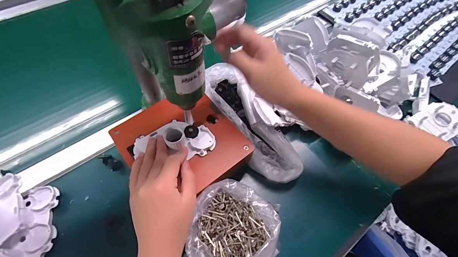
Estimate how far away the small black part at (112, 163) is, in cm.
36.6
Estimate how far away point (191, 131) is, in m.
0.317
